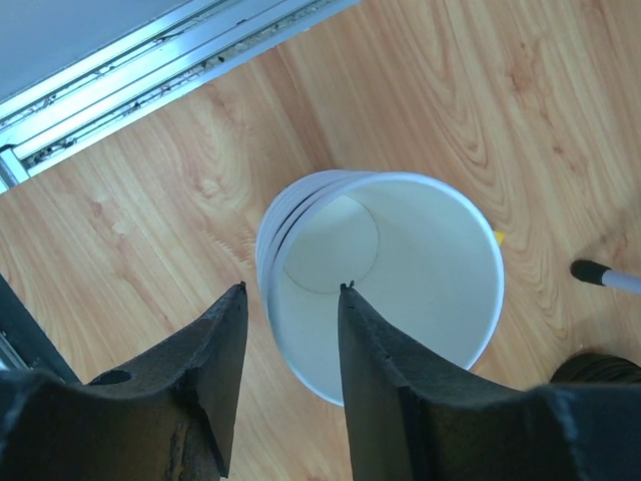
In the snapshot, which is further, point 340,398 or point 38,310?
point 38,310

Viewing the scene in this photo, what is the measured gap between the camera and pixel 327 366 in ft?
0.569

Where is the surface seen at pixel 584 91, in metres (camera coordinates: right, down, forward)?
(0.219, -0.124, 0.371)

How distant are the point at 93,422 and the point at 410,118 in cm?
34.1

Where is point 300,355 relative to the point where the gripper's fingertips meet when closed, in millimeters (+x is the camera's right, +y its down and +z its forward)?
(2, 25, 14)

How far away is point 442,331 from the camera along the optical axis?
0.607 ft

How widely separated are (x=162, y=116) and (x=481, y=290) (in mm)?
250

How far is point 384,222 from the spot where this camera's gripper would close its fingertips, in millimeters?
111

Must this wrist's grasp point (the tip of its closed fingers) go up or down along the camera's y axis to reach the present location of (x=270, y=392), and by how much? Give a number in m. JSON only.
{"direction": "down", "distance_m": 0.111}

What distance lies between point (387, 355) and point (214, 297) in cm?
27.2

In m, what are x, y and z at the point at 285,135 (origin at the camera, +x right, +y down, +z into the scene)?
(-0.027, -0.080, 0.330)

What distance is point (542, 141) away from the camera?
0.372m

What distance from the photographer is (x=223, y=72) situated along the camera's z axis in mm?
315

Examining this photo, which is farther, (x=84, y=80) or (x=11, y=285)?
(x=84, y=80)

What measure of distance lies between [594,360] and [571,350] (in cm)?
2.1

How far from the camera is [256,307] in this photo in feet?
1.147

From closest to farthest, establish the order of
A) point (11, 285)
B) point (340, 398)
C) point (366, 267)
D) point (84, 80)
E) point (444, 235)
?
1. point (340, 398)
2. point (444, 235)
3. point (366, 267)
4. point (11, 285)
5. point (84, 80)

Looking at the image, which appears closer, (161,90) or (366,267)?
(366,267)

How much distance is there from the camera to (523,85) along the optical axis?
36.0cm

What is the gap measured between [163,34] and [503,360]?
40.6 centimetres

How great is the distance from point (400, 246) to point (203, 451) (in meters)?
0.176

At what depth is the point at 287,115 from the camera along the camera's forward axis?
0.327 m

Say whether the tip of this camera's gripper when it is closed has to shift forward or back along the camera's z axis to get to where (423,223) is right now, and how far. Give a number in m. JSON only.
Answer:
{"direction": "forward", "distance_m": 0.049}

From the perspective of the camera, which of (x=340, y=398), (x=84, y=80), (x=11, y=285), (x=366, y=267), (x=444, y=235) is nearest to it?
(x=340, y=398)

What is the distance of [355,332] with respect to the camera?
107mm

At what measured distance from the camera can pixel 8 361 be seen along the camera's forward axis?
12.67 inches

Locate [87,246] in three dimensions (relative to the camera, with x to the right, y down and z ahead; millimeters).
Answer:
(-175, 4, 315)
